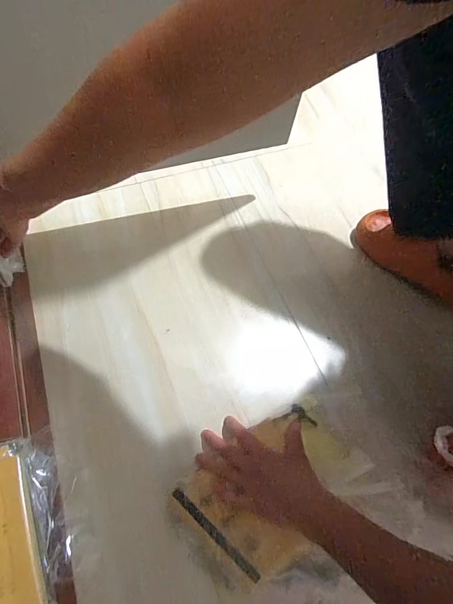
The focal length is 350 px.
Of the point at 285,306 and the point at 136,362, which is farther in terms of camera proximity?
the point at 285,306

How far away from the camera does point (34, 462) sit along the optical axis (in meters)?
0.33

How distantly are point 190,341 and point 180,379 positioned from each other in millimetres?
66

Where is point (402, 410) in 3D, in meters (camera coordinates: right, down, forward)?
(0.234, 0.152, 0.499)

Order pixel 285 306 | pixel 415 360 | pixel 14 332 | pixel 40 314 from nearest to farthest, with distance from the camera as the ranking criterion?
pixel 14 332 → pixel 40 314 → pixel 415 360 → pixel 285 306

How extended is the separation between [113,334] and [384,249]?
48.9cm

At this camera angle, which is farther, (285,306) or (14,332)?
(285,306)

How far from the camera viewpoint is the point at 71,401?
1.491ft

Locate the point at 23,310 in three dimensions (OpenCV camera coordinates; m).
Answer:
(-0.284, 0.013, 0.448)

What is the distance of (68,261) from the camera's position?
630mm

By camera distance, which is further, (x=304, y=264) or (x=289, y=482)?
(x=304, y=264)

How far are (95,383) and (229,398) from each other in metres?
0.20

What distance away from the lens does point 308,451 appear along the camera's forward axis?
18.04 inches

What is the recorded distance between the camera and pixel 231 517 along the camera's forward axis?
0.41 meters

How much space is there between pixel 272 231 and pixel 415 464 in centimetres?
43.2

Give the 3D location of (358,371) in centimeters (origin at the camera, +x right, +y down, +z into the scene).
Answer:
(19.5, 11.0, 55.0)

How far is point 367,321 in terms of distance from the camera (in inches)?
24.12

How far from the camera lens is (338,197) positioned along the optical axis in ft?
2.38

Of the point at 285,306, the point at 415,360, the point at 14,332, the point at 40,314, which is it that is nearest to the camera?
the point at 14,332

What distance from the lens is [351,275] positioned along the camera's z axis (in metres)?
0.66

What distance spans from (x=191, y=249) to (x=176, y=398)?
0.879 ft

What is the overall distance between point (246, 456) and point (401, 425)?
20.8cm

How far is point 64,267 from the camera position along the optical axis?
62.8 cm
